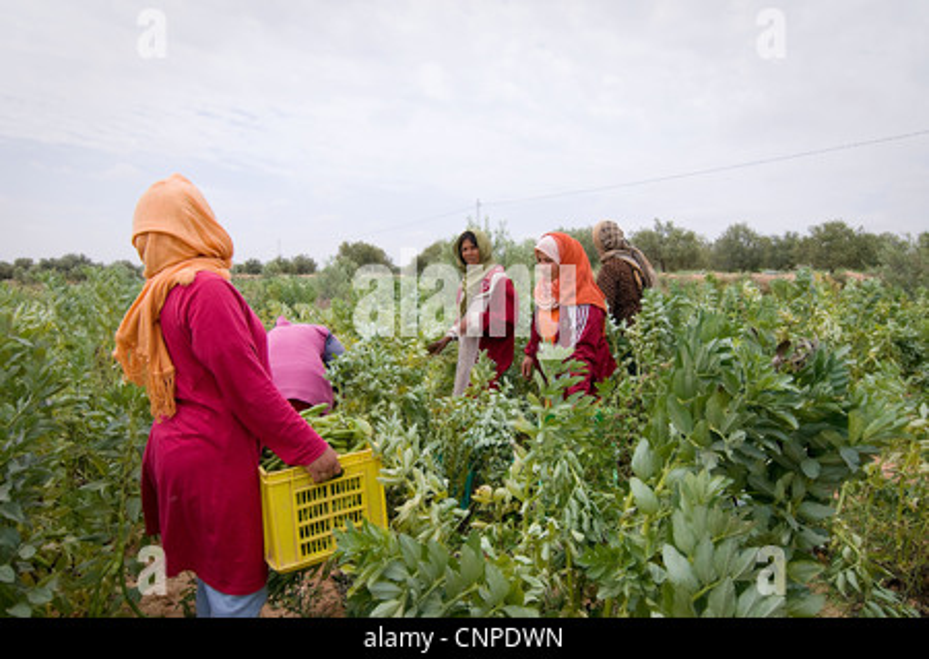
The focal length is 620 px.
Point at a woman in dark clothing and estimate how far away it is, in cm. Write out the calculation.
Pixel: (622, 271)
Edges: (607, 222), (632, 321)
Apparent size = √((632 − 607)² + (321 − 222)²) = 102 px
Physical size ≈ 56.7 cm
Depth = focal length × physical size ÷ apparent size = 620 × 56.7 ÷ 102 = 344.6 cm
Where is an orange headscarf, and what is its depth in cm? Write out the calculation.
Pixel: (166, 267)
Edges: (155, 420), (186, 180)
Apparent size = √((186 − 155)² + (420 − 180)²) = 242 px
Physical size ≈ 61.4 cm
Depth = focal length × physical size ÷ apparent size = 620 × 61.4 ÷ 242 = 157.3 cm
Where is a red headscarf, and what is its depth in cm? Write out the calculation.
Pixel: (566, 281)
Edges: (552, 339), (570, 238)
Apparent size = √((570 − 552)² + (339 − 238)²) = 103 px
Physical size ≈ 51.7 cm
Depth = focal length × physical size ÷ apparent size = 620 × 51.7 ÷ 103 = 311.2 cm
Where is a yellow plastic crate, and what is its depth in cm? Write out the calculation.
Pixel: (316, 509)
Edges: (265, 542), (378, 472)
Apparent size = √((378 − 265)² + (542 − 472)²) = 133 px
Physical size ≈ 34.4 cm
Depth = focal length × physical size ÷ apparent size = 620 × 34.4 ÷ 133 = 160.4 cm
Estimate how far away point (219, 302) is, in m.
1.510
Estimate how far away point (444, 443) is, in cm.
210.2
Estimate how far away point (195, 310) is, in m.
1.511
